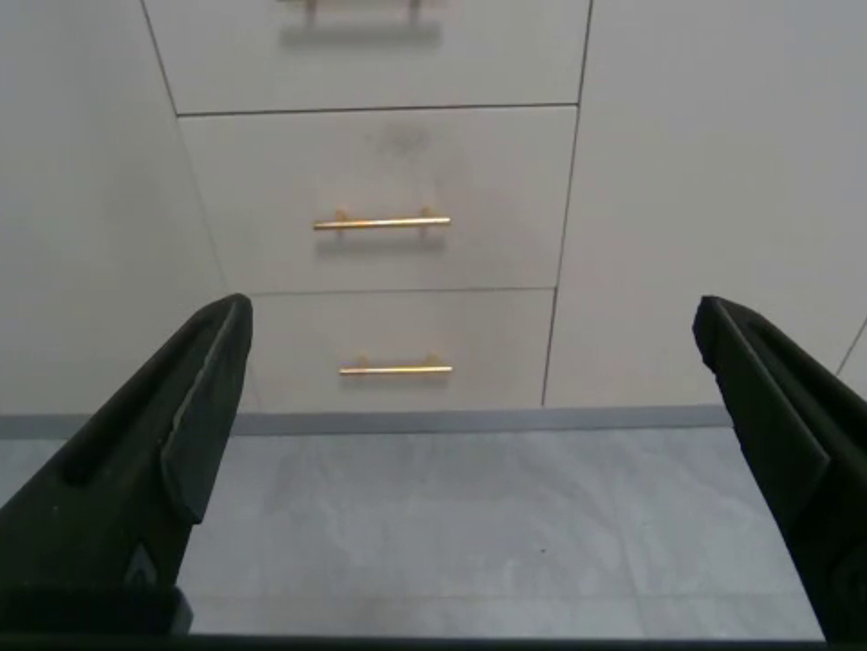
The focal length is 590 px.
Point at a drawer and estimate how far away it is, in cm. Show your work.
Location: (259, 55)
Endpoints: (161, 56), (580, 56)
Size in the image = 580 - 161 = 419 px
Physical size ≈ 38.5 cm
Distance = focal length × physical size / size in the image = 590 × 38.5 / 419 = 54.2 cm
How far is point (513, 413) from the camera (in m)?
0.893
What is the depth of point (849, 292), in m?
0.729
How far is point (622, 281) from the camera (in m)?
0.715
